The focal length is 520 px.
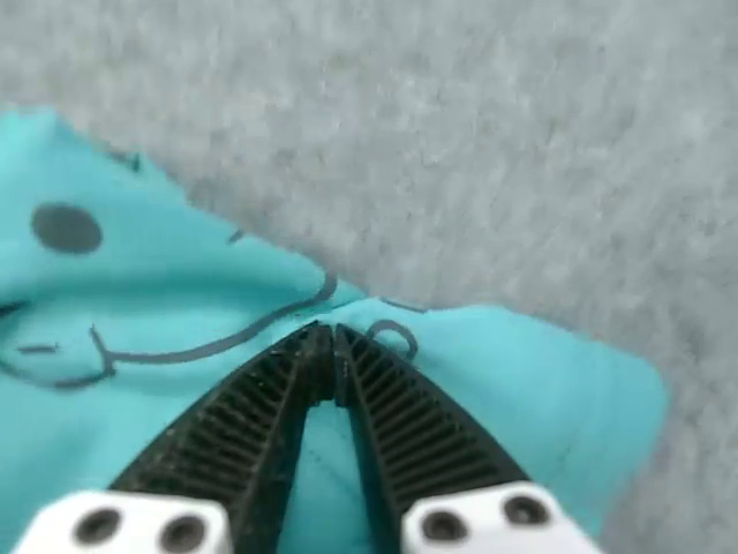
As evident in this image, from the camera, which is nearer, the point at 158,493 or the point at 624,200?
the point at 158,493

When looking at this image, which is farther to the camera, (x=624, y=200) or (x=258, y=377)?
(x=624, y=200)

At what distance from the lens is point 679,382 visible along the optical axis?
0.148m

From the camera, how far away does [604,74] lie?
0.525 feet

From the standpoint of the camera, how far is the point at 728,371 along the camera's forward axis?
0.149m

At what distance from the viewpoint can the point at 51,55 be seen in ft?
0.473

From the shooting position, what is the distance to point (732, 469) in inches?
5.81

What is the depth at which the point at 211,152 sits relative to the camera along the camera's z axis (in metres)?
0.147

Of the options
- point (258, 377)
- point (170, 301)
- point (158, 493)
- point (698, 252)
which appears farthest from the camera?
point (698, 252)

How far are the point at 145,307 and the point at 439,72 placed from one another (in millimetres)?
106

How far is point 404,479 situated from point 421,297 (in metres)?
0.068

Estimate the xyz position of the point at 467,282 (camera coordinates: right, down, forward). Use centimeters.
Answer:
(3.0, 0.3, 15.0)

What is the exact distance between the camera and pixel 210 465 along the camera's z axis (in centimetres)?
8.7

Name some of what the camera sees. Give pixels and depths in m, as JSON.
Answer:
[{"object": "teal cloth", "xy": [163, 290], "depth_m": 0.130}]

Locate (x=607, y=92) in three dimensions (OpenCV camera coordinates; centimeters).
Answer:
(7.4, -5.4, 15.9)

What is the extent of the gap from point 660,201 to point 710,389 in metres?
0.056

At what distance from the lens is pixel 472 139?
0.506 ft

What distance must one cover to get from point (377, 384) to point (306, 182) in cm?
6.6
